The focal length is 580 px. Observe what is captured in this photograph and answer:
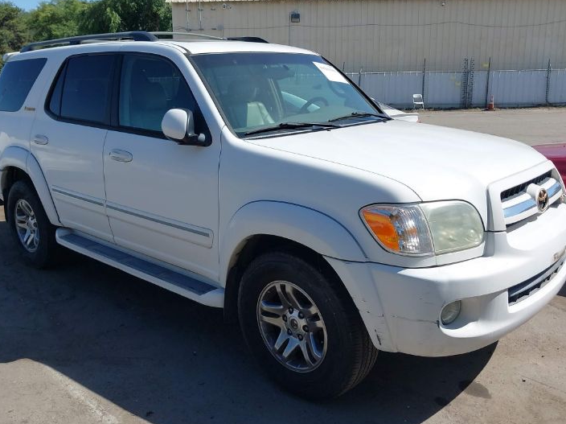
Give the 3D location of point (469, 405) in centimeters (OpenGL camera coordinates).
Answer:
(106, -110, -334)

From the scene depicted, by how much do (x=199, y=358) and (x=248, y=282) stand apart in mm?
836

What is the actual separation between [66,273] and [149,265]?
176 centimetres

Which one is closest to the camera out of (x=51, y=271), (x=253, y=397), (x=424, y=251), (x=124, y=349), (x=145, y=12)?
(x=424, y=251)

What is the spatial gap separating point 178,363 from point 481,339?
195 cm

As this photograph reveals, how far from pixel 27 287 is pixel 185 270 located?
2091 mm

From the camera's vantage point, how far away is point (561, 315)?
452 cm

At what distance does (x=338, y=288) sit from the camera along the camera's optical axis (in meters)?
3.02

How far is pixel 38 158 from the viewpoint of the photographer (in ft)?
16.9

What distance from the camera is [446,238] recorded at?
2844 mm

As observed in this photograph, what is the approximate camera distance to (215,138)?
11.7 feet

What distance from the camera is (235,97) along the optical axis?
383 cm

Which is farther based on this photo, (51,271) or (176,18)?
(176,18)

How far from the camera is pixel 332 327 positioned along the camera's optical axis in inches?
120

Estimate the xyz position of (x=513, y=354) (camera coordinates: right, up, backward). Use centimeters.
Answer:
(154, -95, -392)

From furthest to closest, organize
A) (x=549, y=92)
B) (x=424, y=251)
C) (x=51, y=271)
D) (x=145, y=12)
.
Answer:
(x=145, y=12), (x=549, y=92), (x=51, y=271), (x=424, y=251)

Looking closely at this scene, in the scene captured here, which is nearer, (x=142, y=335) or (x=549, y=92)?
(x=142, y=335)

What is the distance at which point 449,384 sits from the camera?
3.57 m

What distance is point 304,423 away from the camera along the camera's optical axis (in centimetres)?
315

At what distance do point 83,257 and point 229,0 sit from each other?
26423mm

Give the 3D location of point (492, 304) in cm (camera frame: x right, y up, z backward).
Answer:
(104, -46, -291)

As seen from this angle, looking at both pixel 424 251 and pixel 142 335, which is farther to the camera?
pixel 142 335

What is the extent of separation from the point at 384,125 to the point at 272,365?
6.11 ft
